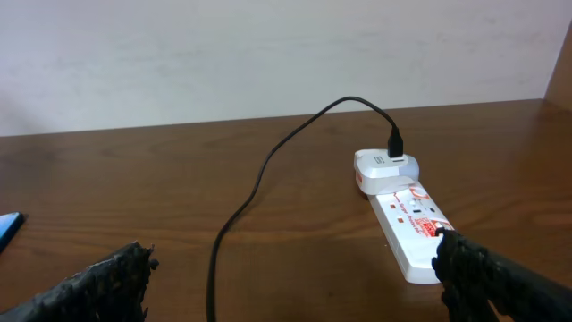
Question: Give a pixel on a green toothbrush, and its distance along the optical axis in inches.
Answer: I can't answer that: there isn't a green toothbrush in the photo.

Question: I'd like the distance from the camera to the white adapter.
Answer: 13.0 inches

